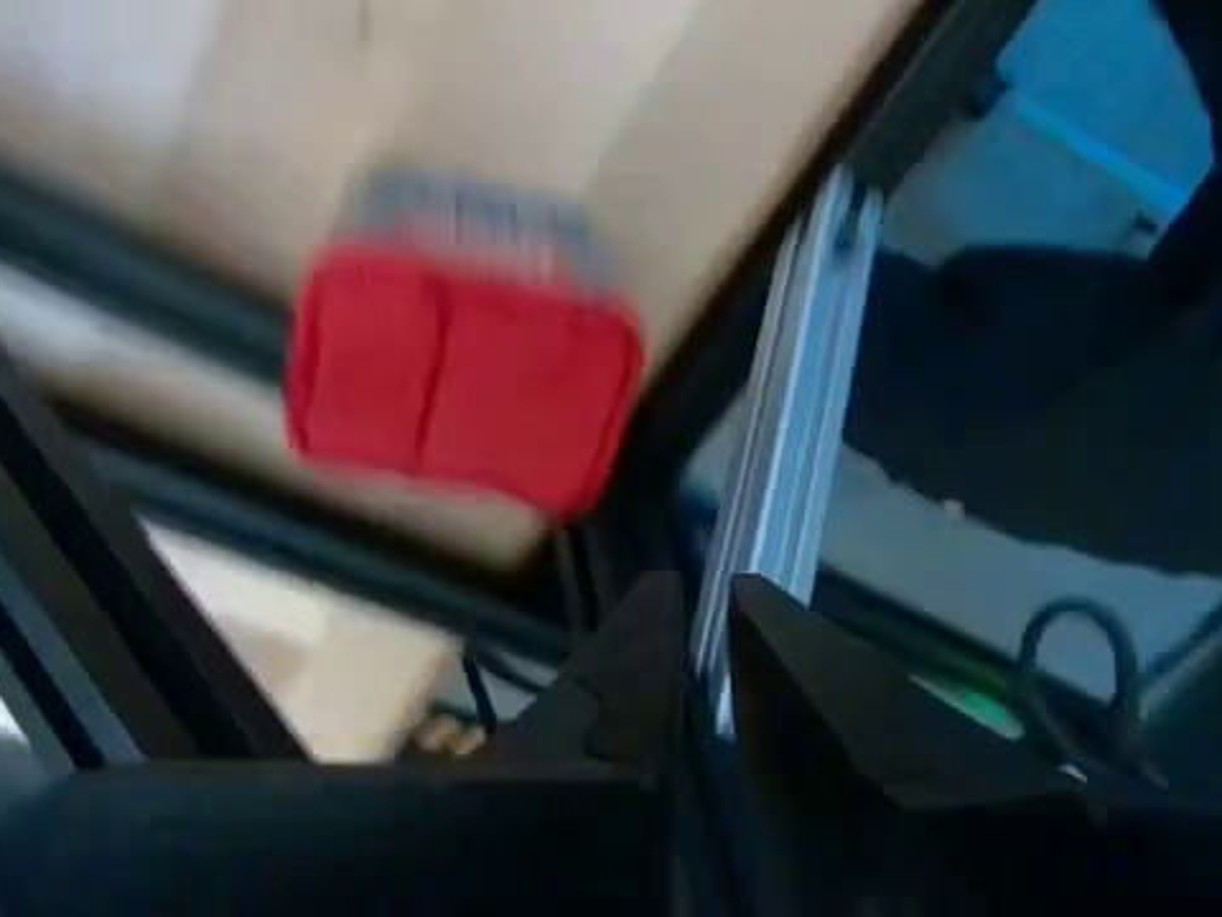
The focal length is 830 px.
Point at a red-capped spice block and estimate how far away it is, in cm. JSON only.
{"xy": [464, 360], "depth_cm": 15.4}
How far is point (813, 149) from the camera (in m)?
0.232
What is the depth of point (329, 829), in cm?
3.5
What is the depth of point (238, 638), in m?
0.269
